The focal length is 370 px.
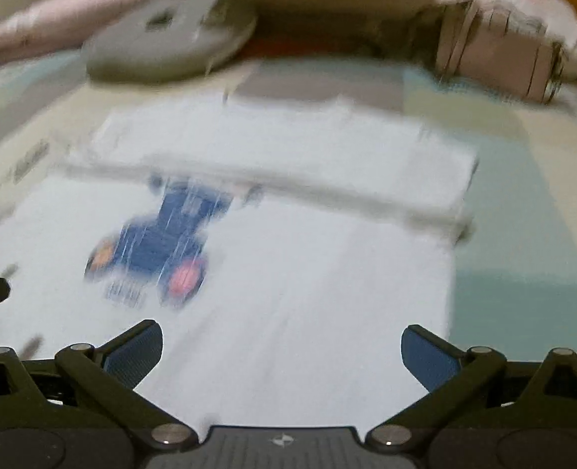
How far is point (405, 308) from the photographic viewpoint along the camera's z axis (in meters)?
0.233

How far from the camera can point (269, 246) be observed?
28.2cm

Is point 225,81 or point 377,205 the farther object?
point 225,81

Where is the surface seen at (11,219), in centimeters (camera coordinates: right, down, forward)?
(-29.7, -1.7, 32.2)

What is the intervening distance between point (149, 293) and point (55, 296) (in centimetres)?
8.3

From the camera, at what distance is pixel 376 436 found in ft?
0.188

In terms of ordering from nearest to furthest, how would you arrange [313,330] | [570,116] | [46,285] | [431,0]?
[313,330] < [46,285] < [570,116] < [431,0]

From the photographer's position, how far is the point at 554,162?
1.251ft

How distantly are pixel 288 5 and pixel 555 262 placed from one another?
678 millimetres

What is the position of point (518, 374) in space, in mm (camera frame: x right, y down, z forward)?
(61, 37, 81)

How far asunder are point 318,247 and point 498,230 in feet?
0.534

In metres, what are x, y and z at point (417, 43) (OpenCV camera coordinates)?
(0.256, -0.380, 0.643)

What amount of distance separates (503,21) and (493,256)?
1.529 feet

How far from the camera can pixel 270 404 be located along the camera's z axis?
0.192 metres

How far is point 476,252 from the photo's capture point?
0.895 feet

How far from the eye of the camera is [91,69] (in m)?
0.586

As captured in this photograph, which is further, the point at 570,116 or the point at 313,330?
the point at 570,116

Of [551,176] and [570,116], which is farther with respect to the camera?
[570,116]

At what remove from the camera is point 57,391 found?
7.4 cm

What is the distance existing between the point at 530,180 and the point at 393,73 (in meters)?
0.315

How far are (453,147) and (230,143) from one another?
0.247 metres

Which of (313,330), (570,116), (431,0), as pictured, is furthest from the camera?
(431,0)

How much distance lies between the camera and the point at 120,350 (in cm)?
10.1
